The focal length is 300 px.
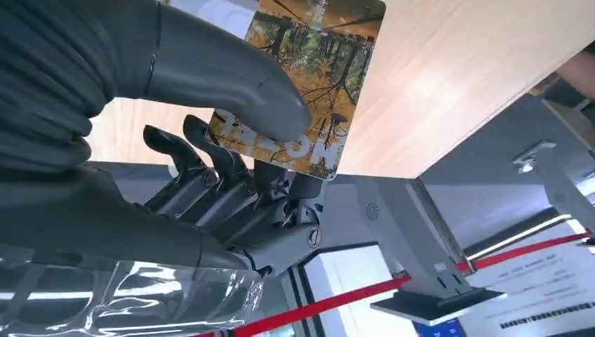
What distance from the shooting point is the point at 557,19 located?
379mm

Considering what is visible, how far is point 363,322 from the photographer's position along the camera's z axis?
328.5cm

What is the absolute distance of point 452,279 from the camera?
49.85 inches

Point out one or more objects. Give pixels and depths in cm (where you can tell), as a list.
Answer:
- card (319, 76)
- sensor (435, 298): 120.1 cm

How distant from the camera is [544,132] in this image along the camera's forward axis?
2.693 metres

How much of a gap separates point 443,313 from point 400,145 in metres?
0.871

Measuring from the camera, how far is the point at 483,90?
1.527ft

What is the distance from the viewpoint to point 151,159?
1.222 ft

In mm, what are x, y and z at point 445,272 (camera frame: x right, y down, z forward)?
(625, 431, 1278)

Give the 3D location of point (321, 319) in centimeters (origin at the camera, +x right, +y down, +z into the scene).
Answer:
(27.0, 173.5, 354.4)

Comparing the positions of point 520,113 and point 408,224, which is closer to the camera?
point 408,224

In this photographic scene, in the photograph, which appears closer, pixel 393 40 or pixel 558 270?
pixel 393 40

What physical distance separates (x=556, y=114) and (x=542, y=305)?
5.382 m

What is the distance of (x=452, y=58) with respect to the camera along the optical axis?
1.260 feet

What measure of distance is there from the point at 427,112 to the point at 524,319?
7.629 metres

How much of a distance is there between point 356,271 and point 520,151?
213.5cm

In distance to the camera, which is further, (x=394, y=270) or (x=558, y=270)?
(x=558, y=270)

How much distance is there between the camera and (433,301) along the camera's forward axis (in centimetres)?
118.1
